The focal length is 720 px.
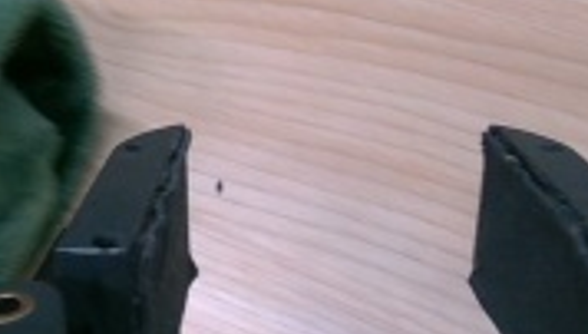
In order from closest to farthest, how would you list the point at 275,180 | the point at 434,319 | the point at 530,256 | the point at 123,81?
the point at 530,256
the point at 434,319
the point at 275,180
the point at 123,81

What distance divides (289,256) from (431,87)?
58 mm

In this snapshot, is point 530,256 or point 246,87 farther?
point 246,87

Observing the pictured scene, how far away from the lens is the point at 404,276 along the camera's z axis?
0.523ft

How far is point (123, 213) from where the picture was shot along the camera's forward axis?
7.8 centimetres

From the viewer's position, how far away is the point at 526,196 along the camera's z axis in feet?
0.288

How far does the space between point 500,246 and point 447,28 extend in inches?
4.35

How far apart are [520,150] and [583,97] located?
0.307ft

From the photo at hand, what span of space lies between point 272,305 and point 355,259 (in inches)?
0.83

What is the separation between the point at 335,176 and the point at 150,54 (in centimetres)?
7.0

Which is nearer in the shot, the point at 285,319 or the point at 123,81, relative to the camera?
the point at 285,319

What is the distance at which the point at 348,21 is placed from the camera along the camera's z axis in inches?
7.98

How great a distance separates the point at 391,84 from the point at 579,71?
4.7 centimetres

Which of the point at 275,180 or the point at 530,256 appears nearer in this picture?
the point at 530,256

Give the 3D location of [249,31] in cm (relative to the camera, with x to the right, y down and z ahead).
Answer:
(-1.3, -3.9, 20.7)

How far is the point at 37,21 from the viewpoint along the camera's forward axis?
0.543ft

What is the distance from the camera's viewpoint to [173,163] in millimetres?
92

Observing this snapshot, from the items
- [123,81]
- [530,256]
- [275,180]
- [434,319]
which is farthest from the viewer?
[123,81]

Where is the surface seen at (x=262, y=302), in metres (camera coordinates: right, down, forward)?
(-0.007, 0.030, 0.161)

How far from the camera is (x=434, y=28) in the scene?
0.645 ft

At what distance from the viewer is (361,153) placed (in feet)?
0.585

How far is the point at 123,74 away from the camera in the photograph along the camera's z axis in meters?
0.205

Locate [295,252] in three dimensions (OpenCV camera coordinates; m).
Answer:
(0.000, 0.020, 0.167)
